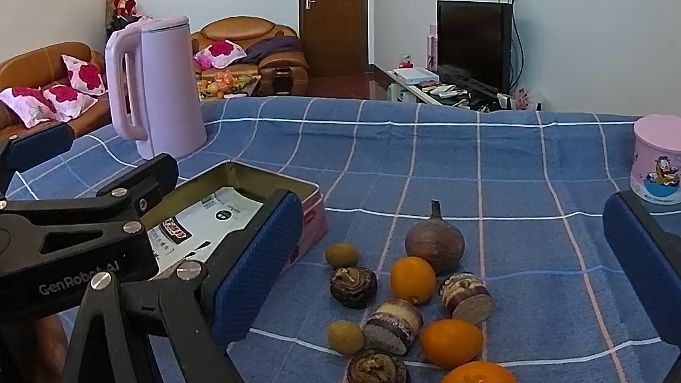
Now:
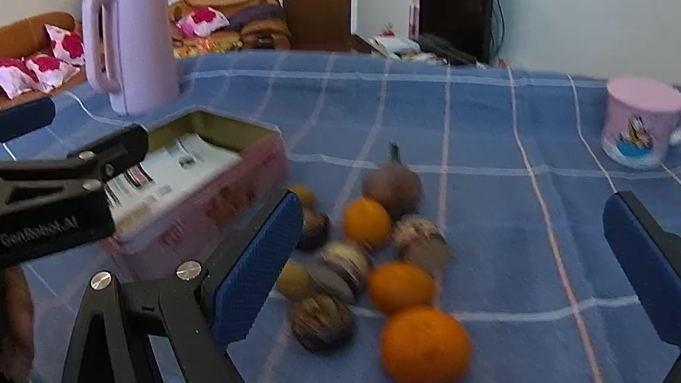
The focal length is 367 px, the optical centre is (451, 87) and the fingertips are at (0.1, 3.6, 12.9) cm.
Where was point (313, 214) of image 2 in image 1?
[358, 271]
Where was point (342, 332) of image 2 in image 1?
out of view
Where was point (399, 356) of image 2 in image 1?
out of view
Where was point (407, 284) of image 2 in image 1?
[456, 338]
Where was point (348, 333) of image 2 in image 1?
out of view
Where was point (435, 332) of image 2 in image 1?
out of view
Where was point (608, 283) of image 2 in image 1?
[642, 326]
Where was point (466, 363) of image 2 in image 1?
out of view
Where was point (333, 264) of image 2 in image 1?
[386, 322]
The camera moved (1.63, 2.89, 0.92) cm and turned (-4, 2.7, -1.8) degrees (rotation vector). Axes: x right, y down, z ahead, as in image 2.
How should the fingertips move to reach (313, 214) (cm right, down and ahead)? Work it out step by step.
In image 1: (358, 271)
Lens distortion: too large to triangulate
Depth by eye ≈ 24.7 cm
Right of the camera ≈ -10.3 cm
Down from the camera ≈ 9.5 cm
Offset = (right, down, depth) - fingertips = (-10.3, 9.5, 24.7) - (0.1, 3.6, 12.9) = (-10.4, 5.9, 11.8) cm
Would closing now pinch that exact spot? no
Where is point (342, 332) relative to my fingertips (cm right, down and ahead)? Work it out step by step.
In image 1: out of view, so can't triangulate
Depth by eye ≈ 15.9 cm
Right of the camera ≈ -5.9 cm
Down from the camera ≈ 13.2 cm
Offset = (right, down, depth) - fingertips = (-5.9, 13.2, 15.9) - (0.1, 3.6, 12.9) = (-6.0, 9.6, 3.0) cm
Would closing now pinch that exact spot? no
